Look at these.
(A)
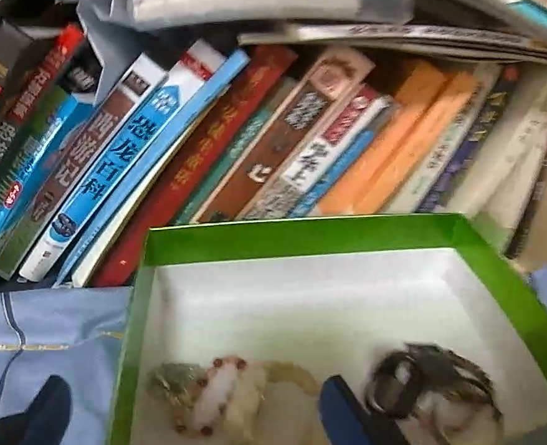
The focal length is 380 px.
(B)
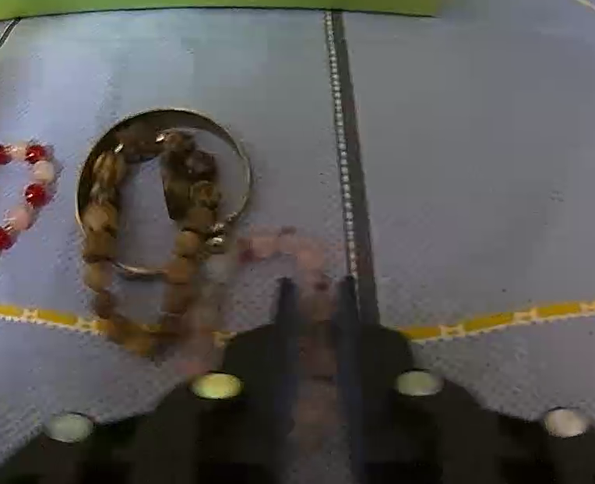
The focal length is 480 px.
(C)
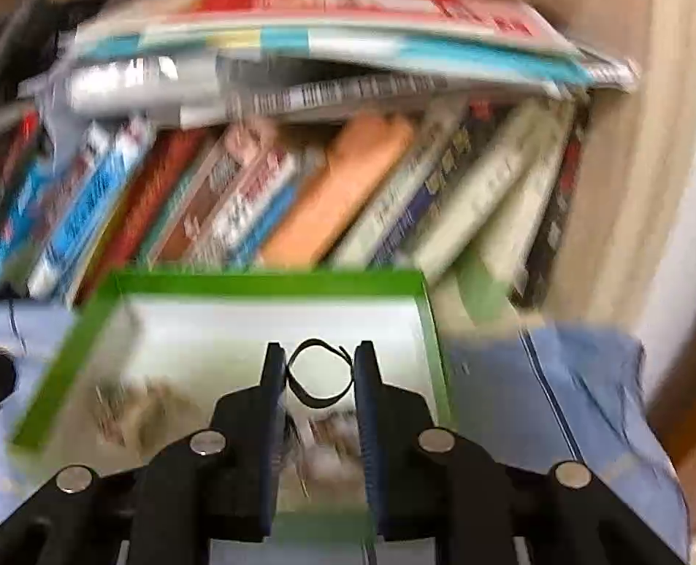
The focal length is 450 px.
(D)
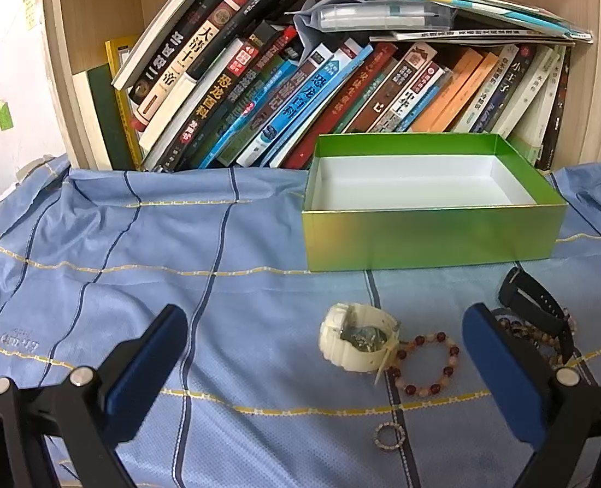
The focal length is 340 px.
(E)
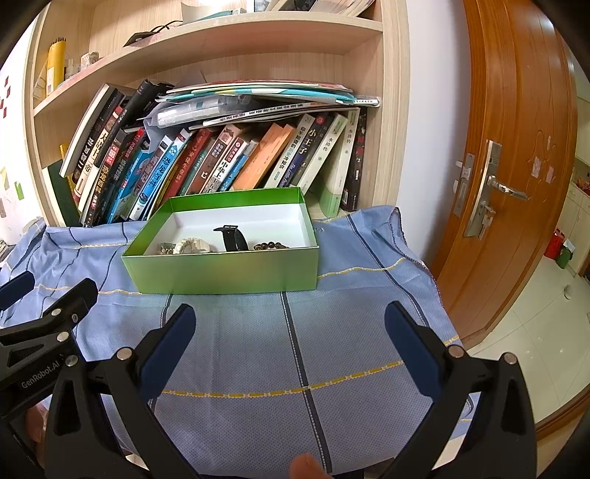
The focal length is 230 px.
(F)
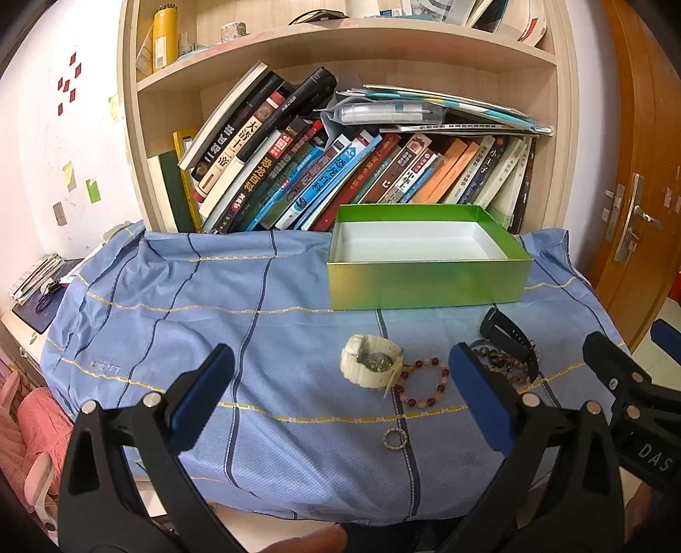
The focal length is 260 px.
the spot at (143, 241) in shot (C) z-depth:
14.1 inches.
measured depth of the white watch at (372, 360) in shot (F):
9.8 inches.
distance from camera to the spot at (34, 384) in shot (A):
8.7 inches.
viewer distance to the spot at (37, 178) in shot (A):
9.1 inches.
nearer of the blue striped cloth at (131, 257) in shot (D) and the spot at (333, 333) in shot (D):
The spot at (333, 333) in shot (D).
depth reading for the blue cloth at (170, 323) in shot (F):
12.7 inches.
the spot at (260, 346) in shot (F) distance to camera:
11.5 inches.
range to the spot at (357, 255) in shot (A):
12.7 inches.
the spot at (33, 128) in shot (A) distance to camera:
8.2 inches.
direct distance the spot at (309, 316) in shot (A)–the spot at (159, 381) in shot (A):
5.3 inches.
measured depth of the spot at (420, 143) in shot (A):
11.3 inches.
